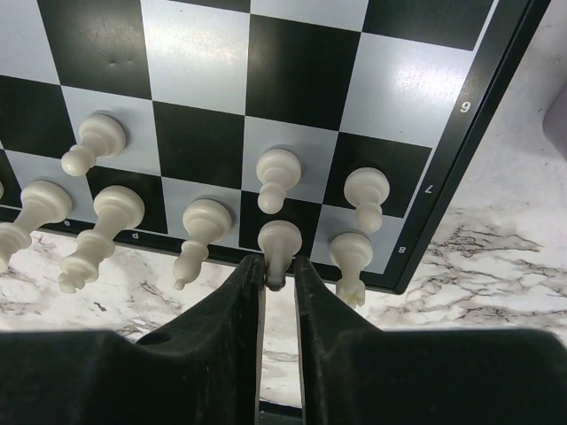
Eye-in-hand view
real distance point (289, 26) to point (171, 240) = 105 mm
depth reading for point (171, 240) = 173 mm
range point (253, 244) to point (427, 204) = 73 mm
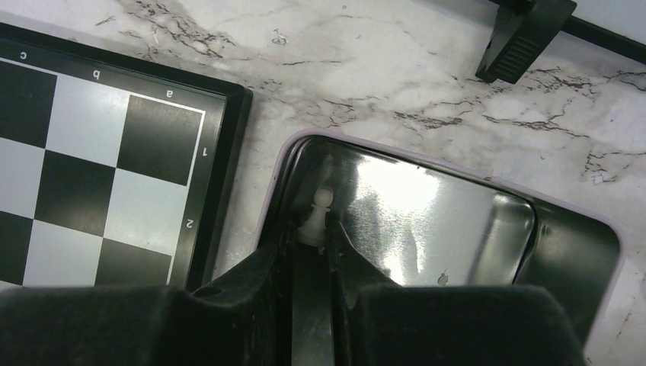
real distance point (460, 191) to point (133, 36) = 166 mm
depth reading for point (358, 215) = 152 mm
range point (582, 237) to point (349, 178) = 114 mm
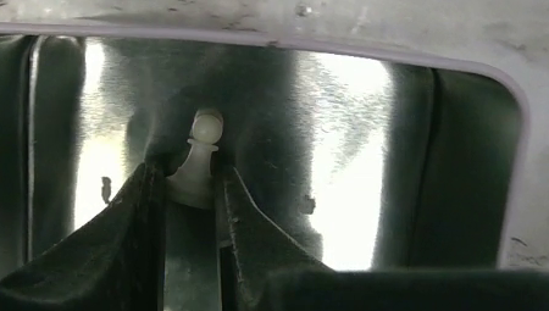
real distance point (415, 50) to point (43, 281) = 115 mm
depth reading for point (334, 240) = 161 mm
range point (311, 110) to point (395, 145) = 26 mm
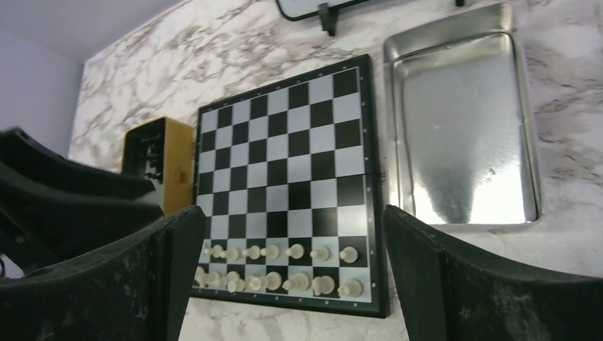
real distance point (457, 61) to point (48, 110) = 906 mm
depth reading for point (48, 110) = 757 mm
range point (151, 219) to point (171, 255) = 174 mm
